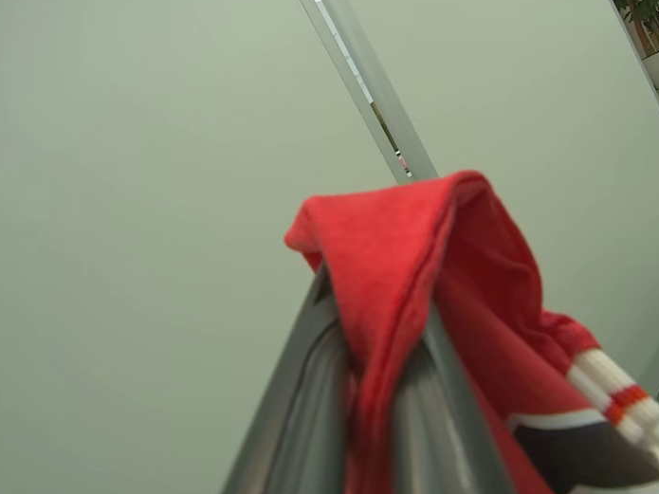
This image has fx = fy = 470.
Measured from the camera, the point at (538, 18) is 101 cm away.
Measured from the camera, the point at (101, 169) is 50 cm away.
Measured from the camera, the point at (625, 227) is 103 cm away.
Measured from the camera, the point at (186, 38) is 57 cm away.
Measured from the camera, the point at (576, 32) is 108 cm away.
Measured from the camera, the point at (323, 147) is 66 cm away.
